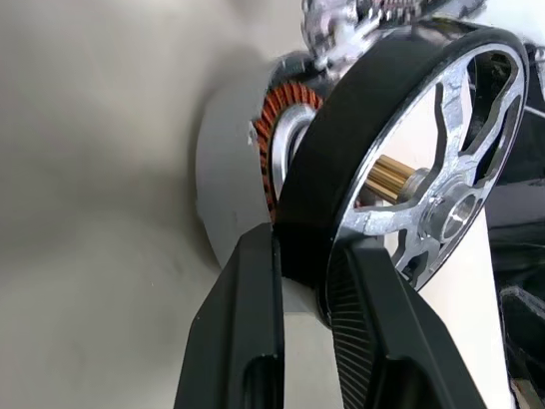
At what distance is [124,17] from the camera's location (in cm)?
11.3

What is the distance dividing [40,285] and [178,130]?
61 mm

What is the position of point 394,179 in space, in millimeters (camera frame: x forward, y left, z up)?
(115, -35, 7)

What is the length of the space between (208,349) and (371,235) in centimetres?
4.8

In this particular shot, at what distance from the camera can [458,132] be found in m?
0.103

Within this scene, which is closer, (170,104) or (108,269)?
(108,269)

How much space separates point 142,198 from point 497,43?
99mm

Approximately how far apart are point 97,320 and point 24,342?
0.017 meters

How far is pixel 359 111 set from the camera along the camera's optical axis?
0.260ft

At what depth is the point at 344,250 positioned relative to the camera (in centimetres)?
8.0

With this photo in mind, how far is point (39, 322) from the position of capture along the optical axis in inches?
3.39

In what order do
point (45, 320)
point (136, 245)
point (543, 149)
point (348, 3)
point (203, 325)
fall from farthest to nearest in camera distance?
point (543, 149), point (348, 3), point (136, 245), point (45, 320), point (203, 325)

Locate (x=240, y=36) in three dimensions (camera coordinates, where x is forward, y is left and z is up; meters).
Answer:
(0.160, 0.013, 0.068)

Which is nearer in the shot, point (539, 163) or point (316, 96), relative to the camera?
point (316, 96)

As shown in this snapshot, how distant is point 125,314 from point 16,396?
0.029 m

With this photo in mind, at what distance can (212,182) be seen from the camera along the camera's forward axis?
121mm

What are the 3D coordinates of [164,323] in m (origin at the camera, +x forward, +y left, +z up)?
(0.114, 0.031, -0.035)

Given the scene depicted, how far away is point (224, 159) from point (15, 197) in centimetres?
5.4

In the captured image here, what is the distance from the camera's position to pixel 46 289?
3.48 inches

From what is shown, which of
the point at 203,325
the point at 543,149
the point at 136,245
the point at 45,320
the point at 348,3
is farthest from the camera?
the point at 543,149

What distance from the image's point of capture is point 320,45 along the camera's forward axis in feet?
0.471

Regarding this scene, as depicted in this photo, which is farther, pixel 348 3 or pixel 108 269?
pixel 348 3

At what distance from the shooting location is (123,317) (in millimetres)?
103
